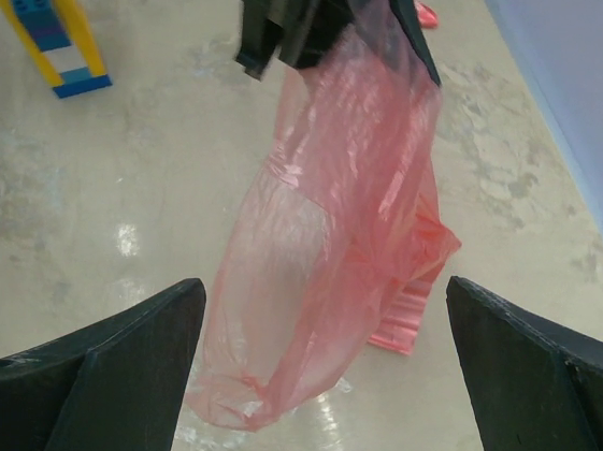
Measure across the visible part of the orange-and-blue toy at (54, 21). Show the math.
Real size ≈ 6.9 cm
Edges: (23, 42), (80, 5)
Size in pixels = √((80 − 23)² + (42 − 5)²) = 68 px
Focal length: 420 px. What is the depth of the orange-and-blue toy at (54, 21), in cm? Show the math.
Distance from the camera = focal length × real size ÷ size in pixels = 420 × 6.9 ÷ 68 = 42.6 cm
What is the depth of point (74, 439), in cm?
7.4
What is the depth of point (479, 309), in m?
0.12
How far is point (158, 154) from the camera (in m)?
0.50
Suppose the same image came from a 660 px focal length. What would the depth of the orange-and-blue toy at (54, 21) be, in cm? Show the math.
Distance from the camera = focal length × real size ÷ size in pixels = 660 × 6.9 ÷ 68 = 67.0 cm
